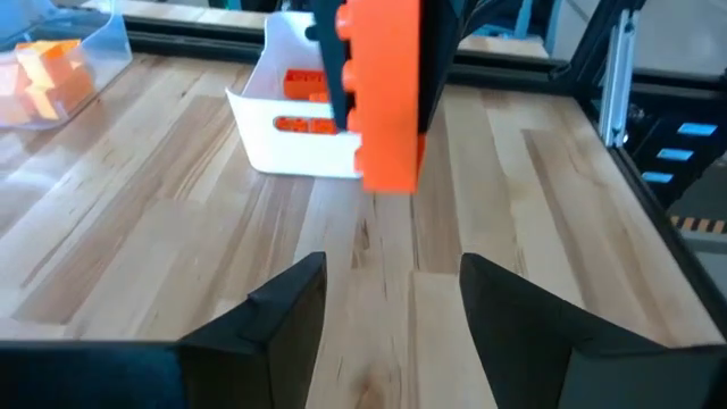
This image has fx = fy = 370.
Can you see if the orange block near column 57, row 100 is left of the fingertips?
Options: No | Yes
Yes
In the hand cam, gripper up or down to aim squarely at the orange block near column 57, row 100?
Options: up | down
up
What's the along-axis gap between the gripper tips and the orange block near column 57, row 100?
Options: 62 mm | 29 mm | 285 mm | 133 mm
285 mm
